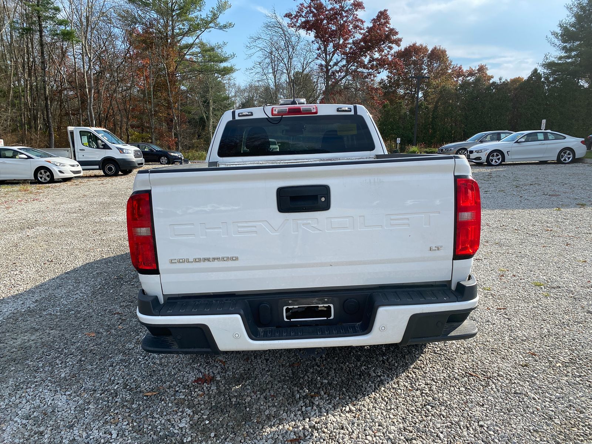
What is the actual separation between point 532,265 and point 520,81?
135 ft

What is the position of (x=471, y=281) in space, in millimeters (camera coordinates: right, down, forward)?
(1113, 377, 2316)

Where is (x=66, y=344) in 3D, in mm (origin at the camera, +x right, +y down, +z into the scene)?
(-2125, 1130, 3377)

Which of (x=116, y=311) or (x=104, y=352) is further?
(x=116, y=311)

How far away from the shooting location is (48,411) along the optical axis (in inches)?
98.9

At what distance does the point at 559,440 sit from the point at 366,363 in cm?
128

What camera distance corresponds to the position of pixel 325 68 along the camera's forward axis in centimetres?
2797

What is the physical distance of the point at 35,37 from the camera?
27344 millimetres

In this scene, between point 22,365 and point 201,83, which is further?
point 201,83

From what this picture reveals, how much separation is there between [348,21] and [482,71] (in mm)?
27935

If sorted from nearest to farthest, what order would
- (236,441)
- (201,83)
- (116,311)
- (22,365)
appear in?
(236,441) < (22,365) < (116,311) < (201,83)

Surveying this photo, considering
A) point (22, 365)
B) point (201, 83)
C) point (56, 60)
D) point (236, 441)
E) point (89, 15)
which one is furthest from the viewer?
point (201, 83)

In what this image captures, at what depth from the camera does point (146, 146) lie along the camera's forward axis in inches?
969

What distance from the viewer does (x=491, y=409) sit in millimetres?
2406

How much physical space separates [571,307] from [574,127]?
33402 mm

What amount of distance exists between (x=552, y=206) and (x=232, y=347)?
948 centimetres

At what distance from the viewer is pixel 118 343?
3.36 meters

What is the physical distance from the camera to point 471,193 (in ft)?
7.30

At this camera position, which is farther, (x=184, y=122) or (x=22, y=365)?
(x=184, y=122)

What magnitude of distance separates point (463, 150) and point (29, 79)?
31812 mm

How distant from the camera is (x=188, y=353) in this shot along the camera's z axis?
90.9 inches

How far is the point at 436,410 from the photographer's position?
7.93 feet

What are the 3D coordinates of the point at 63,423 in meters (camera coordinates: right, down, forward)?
(-1.53, 1.32, 2.39)
